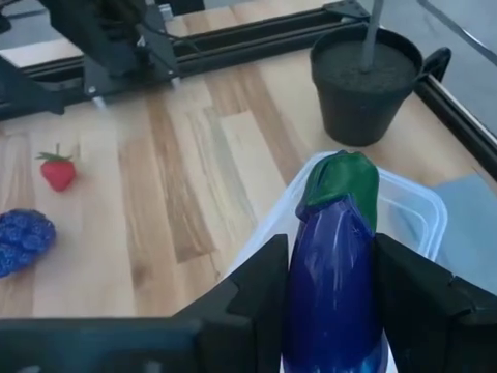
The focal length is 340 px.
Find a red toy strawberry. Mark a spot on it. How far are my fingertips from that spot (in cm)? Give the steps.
Where the fingertips would meet: at (331, 246), depth ≈ 10.9 cm
Red toy strawberry: at (58, 167), depth ≈ 36.8 cm
Forward = object depth - fingertip depth = 36.8 - 10.9 = 25.9 cm
Right of the fingertips ≈ -27.6 cm
Down from the fingertips ≈ -4.3 cm
Total distance = √(forward² + right² + down²) = √(25.9² + (-27.6)² + (-4.3)²) = 38.1 cm
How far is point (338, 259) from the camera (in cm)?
8.9
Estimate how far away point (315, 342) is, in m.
0.085
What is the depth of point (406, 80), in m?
0.358
